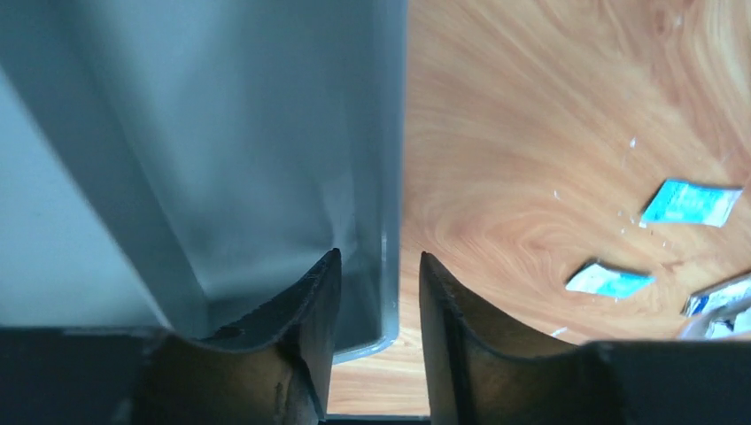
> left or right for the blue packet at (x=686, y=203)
right
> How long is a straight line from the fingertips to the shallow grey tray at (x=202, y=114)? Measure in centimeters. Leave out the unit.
7.9
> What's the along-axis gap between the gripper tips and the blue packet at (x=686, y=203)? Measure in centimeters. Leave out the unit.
5.7
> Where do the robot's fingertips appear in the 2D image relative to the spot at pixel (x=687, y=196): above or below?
below
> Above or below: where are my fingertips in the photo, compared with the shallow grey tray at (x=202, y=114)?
below
